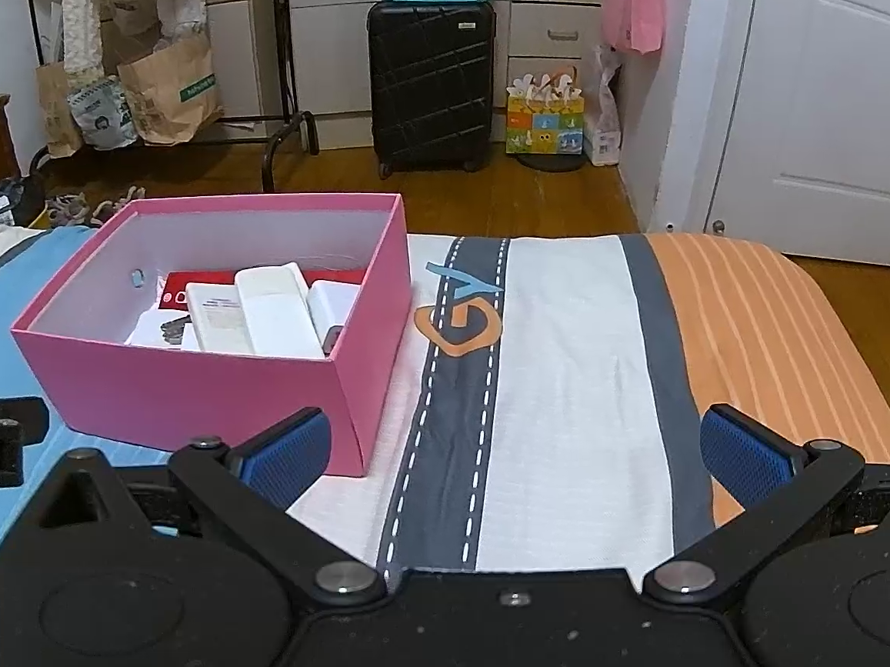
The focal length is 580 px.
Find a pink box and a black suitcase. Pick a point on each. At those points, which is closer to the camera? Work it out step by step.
Pink box: at (159, 399), depth ≈ 32.4 cm
Black suitcase: at (433, 55), depth ≈ 152.6 cm
Compare the depths: 32.4 < 152.6
Answer: pink box
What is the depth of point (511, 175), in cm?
176.1
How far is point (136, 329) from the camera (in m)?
0.43
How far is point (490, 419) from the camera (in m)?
0.41
